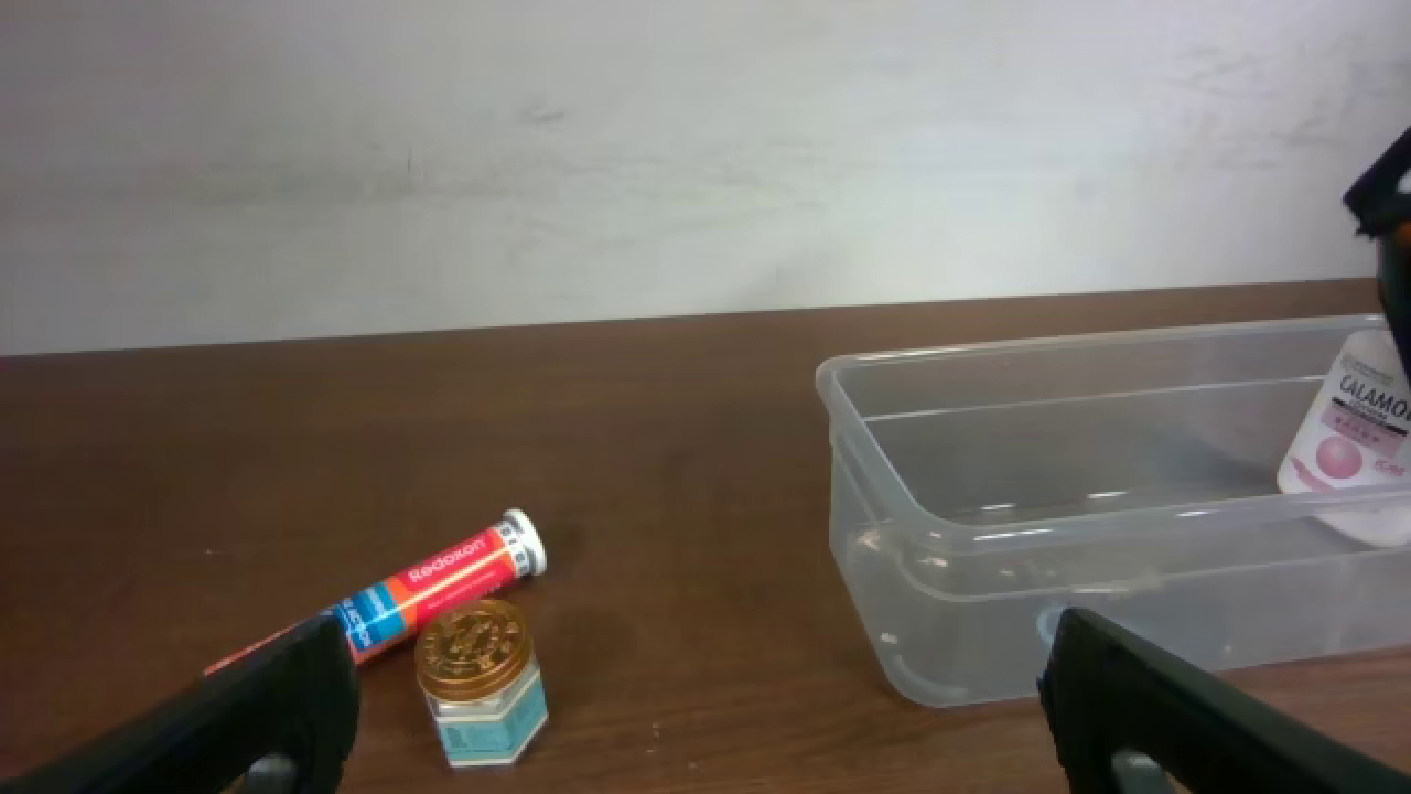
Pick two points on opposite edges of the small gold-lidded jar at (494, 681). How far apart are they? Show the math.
Physical size: about 3.8 cm
Edges: (428, 702), (539, 668)
Apparent size = sqrt((539 - 428)^2 + (702 - 668)^2) = 116 px
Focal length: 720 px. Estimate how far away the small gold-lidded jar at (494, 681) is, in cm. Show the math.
Depth = focal length * physical size / apparent size = 720 * 3.8 / 116 = 23.6 cm
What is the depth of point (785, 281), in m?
0.626
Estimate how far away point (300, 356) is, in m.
0.571
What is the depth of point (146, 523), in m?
0.391
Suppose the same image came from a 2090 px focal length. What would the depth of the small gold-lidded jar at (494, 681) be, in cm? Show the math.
Depth = focal length * physical size / apparent size = 2090 * 3.8 / 116 = 68.5 cm
